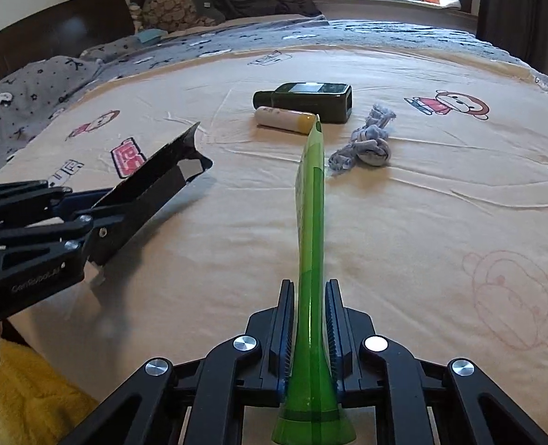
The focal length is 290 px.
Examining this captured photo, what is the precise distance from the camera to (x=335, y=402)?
0.074 meters

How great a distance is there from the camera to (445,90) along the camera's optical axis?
320mm

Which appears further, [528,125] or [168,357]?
[528,125]

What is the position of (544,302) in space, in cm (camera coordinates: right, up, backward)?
(14.9, -4.6, -10.1)

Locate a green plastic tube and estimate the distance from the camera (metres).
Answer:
(312, 239), 0.109 metres

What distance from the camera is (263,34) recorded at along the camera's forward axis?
0.750 metres

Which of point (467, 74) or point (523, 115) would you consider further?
point (467, 74)

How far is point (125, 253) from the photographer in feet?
0.596

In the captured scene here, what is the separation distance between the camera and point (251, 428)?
0.328 feet

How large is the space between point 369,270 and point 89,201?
17.9 cm

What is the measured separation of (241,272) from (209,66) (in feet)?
1.761

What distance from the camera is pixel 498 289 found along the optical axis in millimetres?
116

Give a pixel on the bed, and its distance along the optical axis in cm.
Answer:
(446, 202), 16.7 cm

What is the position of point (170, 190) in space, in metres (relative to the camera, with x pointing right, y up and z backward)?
(-0.071, 0.022, -0.186)

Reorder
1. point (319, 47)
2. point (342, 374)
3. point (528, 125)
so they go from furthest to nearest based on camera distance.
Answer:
1. point (319, 47)
2. point (528, 125)
3. point (342, 374)

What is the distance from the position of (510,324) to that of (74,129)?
2.192 feet

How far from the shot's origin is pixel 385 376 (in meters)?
0.064

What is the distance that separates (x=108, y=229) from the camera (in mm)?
147

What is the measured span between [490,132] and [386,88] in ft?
0.503
